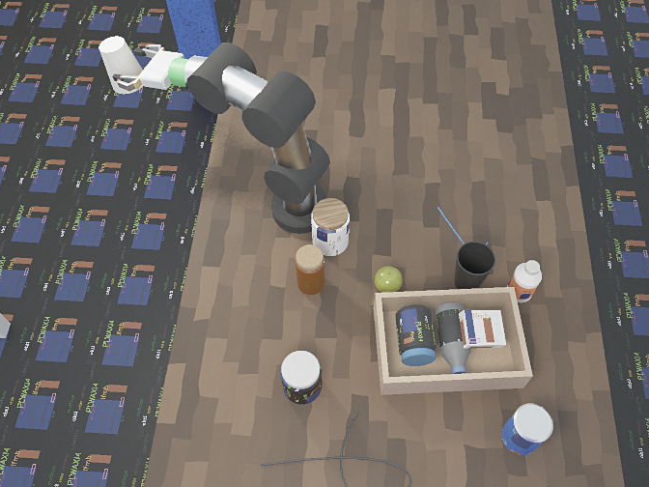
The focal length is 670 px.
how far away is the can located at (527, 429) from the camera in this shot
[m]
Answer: 1.24 m
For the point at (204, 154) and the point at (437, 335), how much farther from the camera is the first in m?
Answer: 1.45 m
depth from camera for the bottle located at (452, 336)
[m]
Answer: 1.38 m
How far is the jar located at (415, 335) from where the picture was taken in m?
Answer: 1.37 m
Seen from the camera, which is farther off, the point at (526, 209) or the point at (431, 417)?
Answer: The point at (526, 209)
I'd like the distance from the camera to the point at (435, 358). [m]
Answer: 1.37 m
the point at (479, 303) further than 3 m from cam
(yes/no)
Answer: No
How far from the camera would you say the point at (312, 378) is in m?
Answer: 1.29 m
